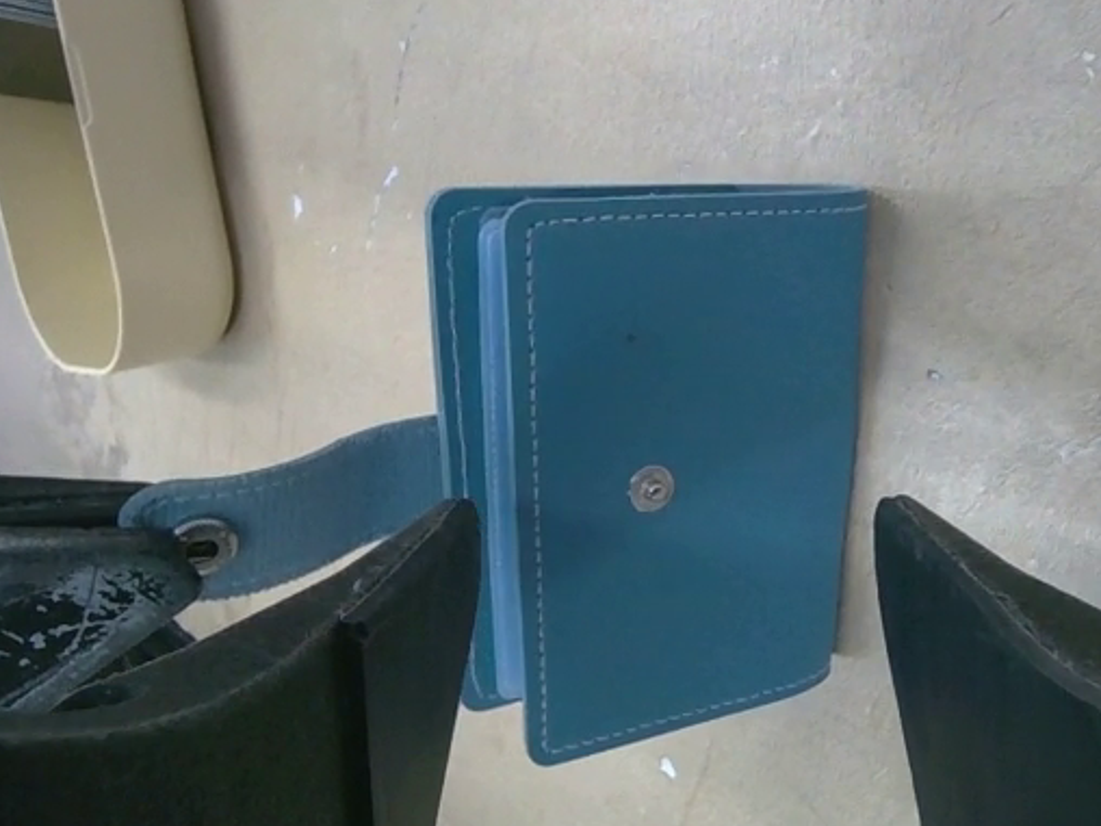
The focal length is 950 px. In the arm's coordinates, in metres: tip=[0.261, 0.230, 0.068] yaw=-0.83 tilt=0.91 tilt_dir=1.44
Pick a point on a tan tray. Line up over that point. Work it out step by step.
Tan tray: pixel (102, 163)
Where the gripper would land: (832, 450)
Error right in the image ≈ -0.246 m
Error up in the image ≈ 0.057 m
Image right, in the arm's axes = (cos(yaw), sin(yaw)) = (cos(-0.83), sin(-0.83)) = (0.675, -0.738)
Image up, in the arm's axes = (-sin(yaw), cos(yaw)) = (0.738, 0.675)
Move = error right × image right + error up × image up = -0.246 × (0.675, -0.738) + 0.057 × (0.738, 0.675) = (-0.124, 0.220) m
New position = tip + move = (0.261, 0.230) + (-0.124, 0.220) = (0.137, 0.450) m
Length of the move = √((-0.124)² + 0.220²) = 0.253 m
Lined up to begin with (within 0.02 m)? 0.253 ≥ 0.02, so no
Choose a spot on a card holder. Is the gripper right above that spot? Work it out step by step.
Card holder: pixel (644, 306)
Where the gripper would land: (832, 450)
Error right in the image ≈ -0.016 m
Error up in the image ≈ 0.030 m
Image right, in the arm's axes = (cos(yaw), sin(yaw)) = (cos(-0.83), sin(-0.83)) = (0.675, -0.738)
Image up, in the arm's axes = (-sin(yaw), cos(yaw)) = (0.738, 0.675)
Move = error right × image right + error up × image up = -0.016 × (0.675, -0.738) + 0.030 × (0.738, 0.675) = (0.011, 0.032) m
New position = tip + move = (0.261, 0.230) + (0.011, 0.032) = (0.272, 0.262) m
Length of the move = √(0.011² + 0.032²) = 0.034 m
Lined up (within 0.02 m)? 0.034 ≥ 0.02, so no
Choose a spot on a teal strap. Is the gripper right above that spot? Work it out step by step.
Teal strap: pixel (300, 510)
Where the gripper would land: (832, 450)
Error right in the image ≈ -0.044 m
Error up in the image ≈ 0.001 m
Image right, in the arm's axes = (cos(yaw), sin(yaw)) = (cos(-0.83), sin(-0.83)) = (0.675, -0.738)
Image up, in the arm's axes = (-sin(yaw), cos(yaw)) = (0.738, 0.675)
Move = error right × image right + error up × image up = -0.044 × (0.675, -0.738) + 0.001 × (0.738, 0.675) = (-0.029, 0.033) m
New position = tip + move = (0.261, 0.230) + (-0.029, 0.033) = (0.232, 0.263) m
Length of the move = √((-0.029)² + 0.033²) = 0.044 m
Lined up (within 0.02 m)? 0.044 ≥ 0.02, so no
